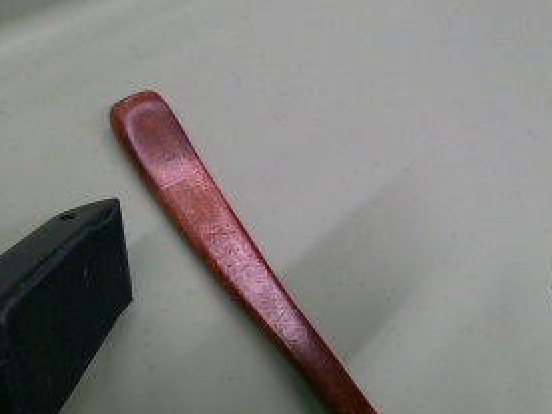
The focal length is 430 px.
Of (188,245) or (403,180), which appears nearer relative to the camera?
(188,245)

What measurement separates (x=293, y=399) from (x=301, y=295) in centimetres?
2.5

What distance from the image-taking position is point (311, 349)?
0.103 meters

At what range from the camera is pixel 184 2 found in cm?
14.2

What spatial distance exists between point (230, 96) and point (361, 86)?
0.047 m

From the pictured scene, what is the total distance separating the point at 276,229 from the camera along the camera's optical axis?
4.71 inches

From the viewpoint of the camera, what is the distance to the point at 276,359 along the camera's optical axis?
0.106 metres

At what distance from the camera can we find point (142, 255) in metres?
0.108

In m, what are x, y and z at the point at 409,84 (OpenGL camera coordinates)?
(0.049, 0.044, -0.154)

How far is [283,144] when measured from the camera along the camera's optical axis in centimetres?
13.1

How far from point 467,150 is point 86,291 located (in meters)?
0.129

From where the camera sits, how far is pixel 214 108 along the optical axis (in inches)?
5.10

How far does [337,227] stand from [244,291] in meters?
0.035

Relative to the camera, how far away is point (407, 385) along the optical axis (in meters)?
0.111

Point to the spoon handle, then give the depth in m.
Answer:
(218, 233), 0.110 m

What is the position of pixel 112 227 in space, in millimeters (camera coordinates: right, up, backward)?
(-30, -4, -82)

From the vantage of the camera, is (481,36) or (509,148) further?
(481,36)

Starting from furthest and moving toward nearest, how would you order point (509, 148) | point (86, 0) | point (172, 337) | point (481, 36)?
point (481, 36), point (509, 148), point (86, 0), point (172, 337)
